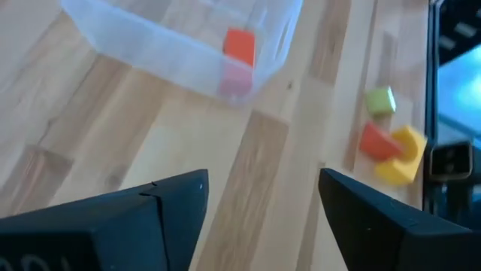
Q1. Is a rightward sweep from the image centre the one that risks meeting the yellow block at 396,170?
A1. yes

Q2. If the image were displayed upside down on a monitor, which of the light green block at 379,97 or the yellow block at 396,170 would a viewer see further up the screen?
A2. the yellow block

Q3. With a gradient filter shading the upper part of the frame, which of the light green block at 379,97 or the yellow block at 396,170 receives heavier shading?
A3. the light green block

